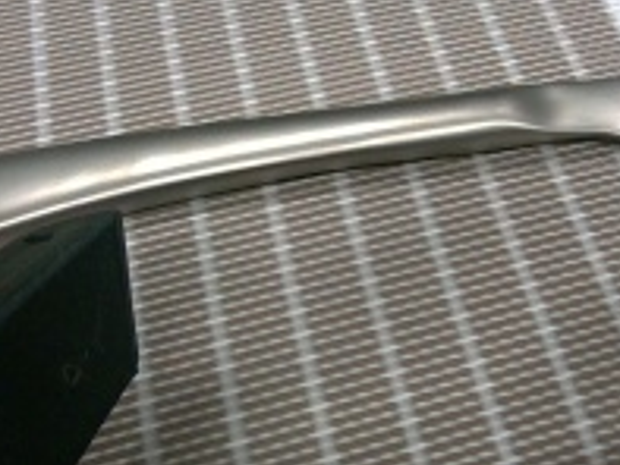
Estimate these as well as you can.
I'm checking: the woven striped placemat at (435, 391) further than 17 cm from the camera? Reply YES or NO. NO.
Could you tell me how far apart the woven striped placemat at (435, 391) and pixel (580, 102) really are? 6.0 cm.
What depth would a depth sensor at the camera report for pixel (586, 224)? 11.6 cm.
